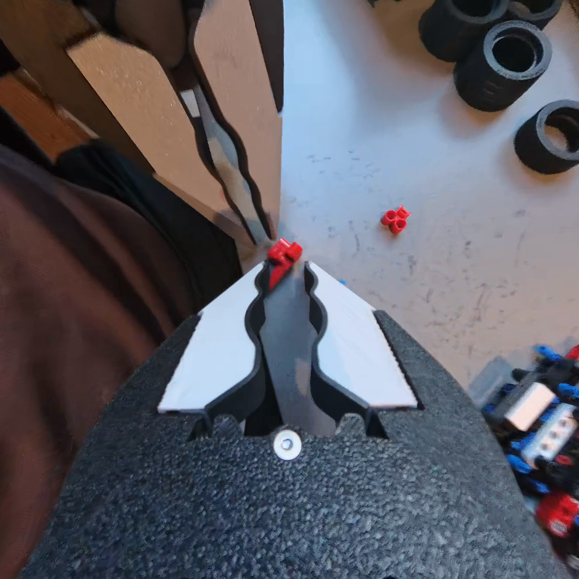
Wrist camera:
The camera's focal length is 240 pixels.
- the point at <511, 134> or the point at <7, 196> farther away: The point at <511, 134>.
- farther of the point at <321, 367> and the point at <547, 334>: The point at <547, 334>.
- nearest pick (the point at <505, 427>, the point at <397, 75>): The point at <505, 427>.
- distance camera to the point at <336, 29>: 176 millimetres.
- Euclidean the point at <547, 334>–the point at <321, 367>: 169 millimetres.
